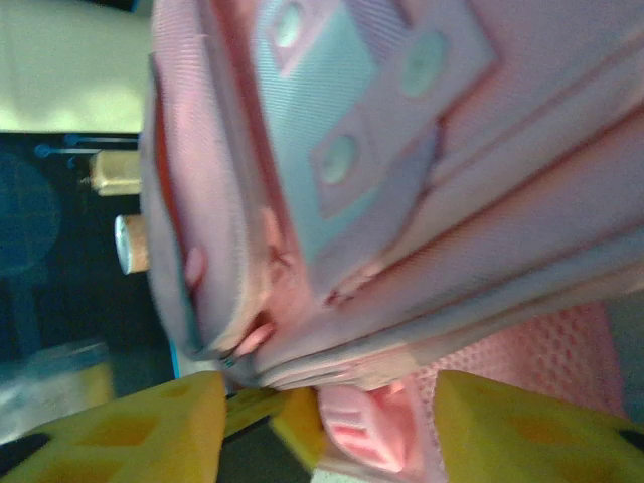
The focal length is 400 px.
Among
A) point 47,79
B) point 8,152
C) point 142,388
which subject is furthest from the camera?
point 142,388

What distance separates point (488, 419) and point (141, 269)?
0.51 meters

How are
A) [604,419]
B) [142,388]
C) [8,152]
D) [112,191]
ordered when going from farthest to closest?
[142,388] → [8,152] → [112,191] → [604,419]

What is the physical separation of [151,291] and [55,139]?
10.61 inches

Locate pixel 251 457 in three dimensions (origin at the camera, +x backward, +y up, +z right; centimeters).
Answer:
(-16.2, -8.8, -3.0)

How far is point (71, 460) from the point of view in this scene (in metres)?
0.06

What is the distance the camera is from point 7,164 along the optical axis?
0.55 meters

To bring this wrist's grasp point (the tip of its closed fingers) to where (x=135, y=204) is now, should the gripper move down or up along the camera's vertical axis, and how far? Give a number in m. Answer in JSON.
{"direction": "up", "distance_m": 0.102}

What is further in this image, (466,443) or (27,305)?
(27,305)

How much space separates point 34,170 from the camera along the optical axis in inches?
22.43

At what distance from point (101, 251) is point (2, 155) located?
0.18 meters

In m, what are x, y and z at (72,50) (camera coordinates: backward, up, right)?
(-0.371, 0.185, -0.239)

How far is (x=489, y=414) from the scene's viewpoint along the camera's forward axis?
0.226ft

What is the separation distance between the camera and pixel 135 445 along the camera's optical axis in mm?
62

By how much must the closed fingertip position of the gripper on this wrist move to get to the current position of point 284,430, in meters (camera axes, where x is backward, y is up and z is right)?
(-0.079, -0.046, -0.019)

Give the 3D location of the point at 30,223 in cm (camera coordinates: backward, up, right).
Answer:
(-56.5, 3.1, -42.4)

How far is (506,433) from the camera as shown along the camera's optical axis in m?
0.06

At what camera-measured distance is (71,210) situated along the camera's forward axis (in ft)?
1.95

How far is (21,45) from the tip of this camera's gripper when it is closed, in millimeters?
427

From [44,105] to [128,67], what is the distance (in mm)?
87

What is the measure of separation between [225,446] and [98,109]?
38.5 centimetres

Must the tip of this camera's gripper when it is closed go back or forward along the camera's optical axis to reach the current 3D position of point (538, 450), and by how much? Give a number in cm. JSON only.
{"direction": "back", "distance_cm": 3.4}

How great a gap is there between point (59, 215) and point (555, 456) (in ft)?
2.25

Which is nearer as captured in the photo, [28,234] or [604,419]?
[604,419]

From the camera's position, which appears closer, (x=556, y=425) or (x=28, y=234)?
(x=556, y=425)

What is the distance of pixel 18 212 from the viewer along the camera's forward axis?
0.56 metres

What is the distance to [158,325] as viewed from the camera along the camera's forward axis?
0.66 meters
